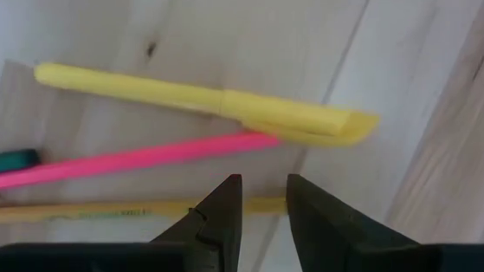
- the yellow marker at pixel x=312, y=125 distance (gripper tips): 31 millimetres
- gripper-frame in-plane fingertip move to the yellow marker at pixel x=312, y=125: right by 20 millimetres and up by 21 millimetres
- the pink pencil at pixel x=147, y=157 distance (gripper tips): 51 millimetres
